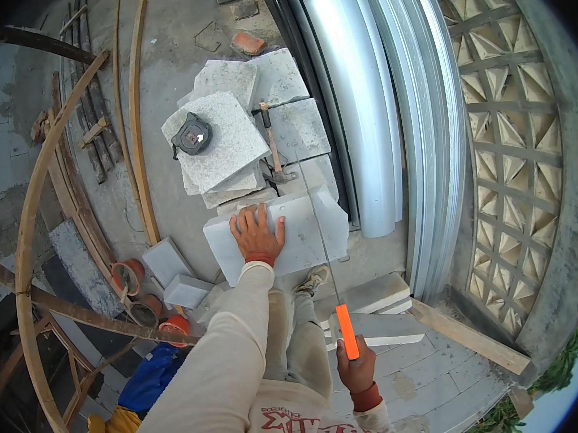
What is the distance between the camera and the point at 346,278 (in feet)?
4.349

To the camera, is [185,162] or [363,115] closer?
[185,162]

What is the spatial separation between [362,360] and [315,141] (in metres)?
0.641

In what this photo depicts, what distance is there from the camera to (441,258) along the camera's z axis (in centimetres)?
111.2

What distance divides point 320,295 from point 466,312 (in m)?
1.222

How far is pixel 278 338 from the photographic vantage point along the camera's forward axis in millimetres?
576

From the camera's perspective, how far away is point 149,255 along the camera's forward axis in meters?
1.114

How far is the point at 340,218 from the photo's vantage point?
22.28 inches

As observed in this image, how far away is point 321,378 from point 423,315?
1.143m

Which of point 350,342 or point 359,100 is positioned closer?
point 350,342

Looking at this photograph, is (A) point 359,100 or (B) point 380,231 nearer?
(A) point 359,100

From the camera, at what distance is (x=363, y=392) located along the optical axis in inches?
12.47

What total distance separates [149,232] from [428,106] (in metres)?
1.557

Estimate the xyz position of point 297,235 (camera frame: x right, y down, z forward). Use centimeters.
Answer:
(2.1, 4.8, 57.2)

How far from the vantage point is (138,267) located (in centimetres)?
123.6

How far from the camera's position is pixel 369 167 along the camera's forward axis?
2.651 feet

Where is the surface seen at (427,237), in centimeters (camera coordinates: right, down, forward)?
(74.4, 10.8, 102.5)

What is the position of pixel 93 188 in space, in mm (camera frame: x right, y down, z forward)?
(-1363, -209, 1091)

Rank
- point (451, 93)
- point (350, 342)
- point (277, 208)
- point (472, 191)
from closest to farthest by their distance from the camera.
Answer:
point (350, 342)
point (277, 208)
point (451, 93)
point (472, 191)

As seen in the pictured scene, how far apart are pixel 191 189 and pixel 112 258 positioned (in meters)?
1.231

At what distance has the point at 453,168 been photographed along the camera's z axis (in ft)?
2.629

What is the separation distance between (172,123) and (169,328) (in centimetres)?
158.9

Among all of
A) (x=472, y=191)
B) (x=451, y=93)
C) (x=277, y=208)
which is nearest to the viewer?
(x=277, y=208)
